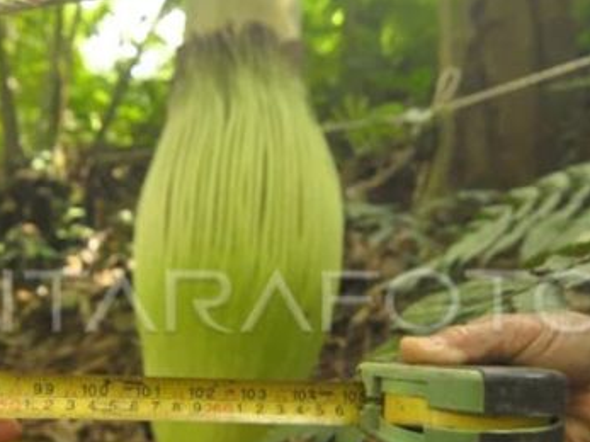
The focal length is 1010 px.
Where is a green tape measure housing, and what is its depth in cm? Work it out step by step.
Pixel: (473, 402)
Endpoints: (366, 402), (561, 425)
Apparent span = sqrt((561 - 366)^2 + (425 - 402)^2) = 196 px
Physical span: about 9.5 cm
Depth = focal length * physical span / apparent span = 1010 * 9.5 / 196 = 49.0 cm
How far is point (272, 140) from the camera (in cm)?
73.3
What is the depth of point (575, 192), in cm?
82.7
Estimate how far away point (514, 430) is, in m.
0.484
